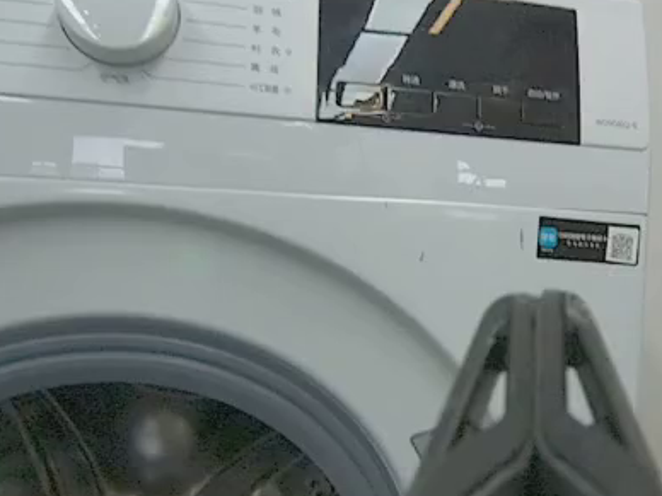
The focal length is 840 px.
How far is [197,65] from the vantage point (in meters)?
0.472

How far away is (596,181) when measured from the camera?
474 millimetres

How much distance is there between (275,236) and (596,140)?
190 mm

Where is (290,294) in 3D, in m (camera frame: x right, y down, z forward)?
(-0.020, 0.026, 0.478)

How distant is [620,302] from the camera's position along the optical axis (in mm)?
473

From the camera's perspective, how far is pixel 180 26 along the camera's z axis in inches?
18.62

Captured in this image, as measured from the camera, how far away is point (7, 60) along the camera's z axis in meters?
0.465

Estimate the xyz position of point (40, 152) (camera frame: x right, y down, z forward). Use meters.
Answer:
(-0.138, -0.046, 0.462)

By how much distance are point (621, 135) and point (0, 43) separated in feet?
1.077

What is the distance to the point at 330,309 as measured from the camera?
0.480 metres

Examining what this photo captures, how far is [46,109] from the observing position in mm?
464

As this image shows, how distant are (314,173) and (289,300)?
0.071 metres

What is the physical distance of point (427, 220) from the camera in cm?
46.9

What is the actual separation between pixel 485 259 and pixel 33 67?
9.74 inches

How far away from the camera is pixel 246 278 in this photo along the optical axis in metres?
0.477

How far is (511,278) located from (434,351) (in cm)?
6.1

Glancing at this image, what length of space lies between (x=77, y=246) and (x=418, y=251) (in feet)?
0.564

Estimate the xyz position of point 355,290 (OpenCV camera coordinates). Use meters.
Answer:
(0.014, 0.024, 0.478)
